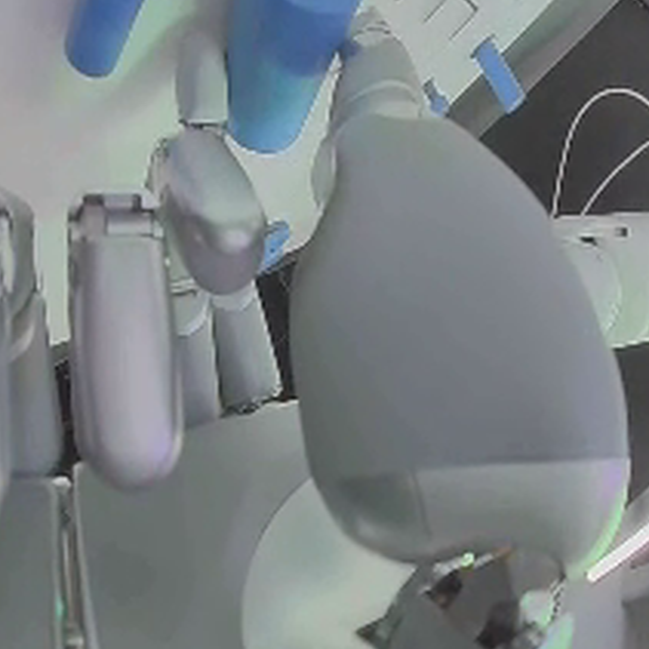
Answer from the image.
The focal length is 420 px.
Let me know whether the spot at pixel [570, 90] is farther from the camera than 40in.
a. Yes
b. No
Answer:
b.
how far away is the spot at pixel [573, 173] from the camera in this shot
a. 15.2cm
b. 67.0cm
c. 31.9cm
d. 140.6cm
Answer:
b.
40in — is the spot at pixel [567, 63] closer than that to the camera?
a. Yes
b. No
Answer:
a.
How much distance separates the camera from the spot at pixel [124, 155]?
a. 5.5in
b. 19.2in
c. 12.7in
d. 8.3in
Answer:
a.
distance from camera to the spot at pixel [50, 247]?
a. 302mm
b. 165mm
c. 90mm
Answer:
b.
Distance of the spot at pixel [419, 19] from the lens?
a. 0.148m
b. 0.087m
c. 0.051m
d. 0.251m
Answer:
a.
